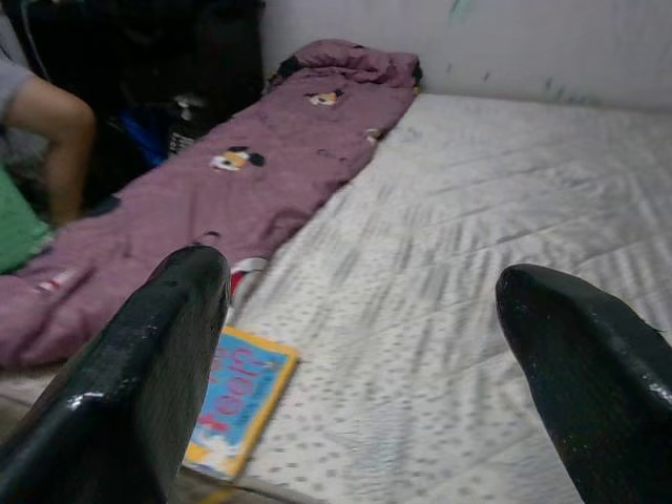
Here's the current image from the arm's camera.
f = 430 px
| closer one (point (399, 107), point (403, 466)) | point (403, 466) |
| closer one (the book @ (238, 399), point (573, 461)) | point (573, 461) |
| closer one (point (246, 432), point (349, 312)) | point (246, 432) |
| closer one (point (371, 444), point (616, 370)) | point (616, 370) |
| point (371, 444) to the book @ (238, 399) straight line (inches) | 6 |
